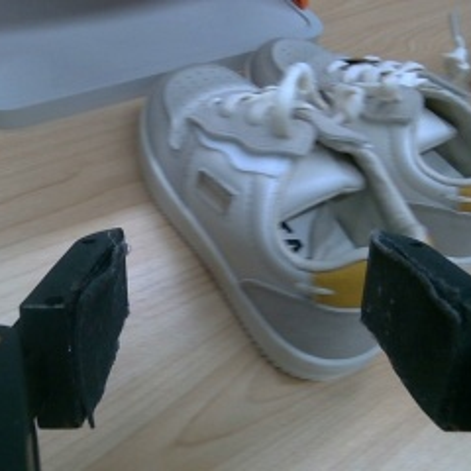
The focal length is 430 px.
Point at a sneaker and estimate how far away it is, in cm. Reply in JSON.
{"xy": [271, 187], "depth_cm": 14.4}
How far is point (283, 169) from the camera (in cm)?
14.6
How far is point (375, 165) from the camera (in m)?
0.16
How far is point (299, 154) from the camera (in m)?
0.15
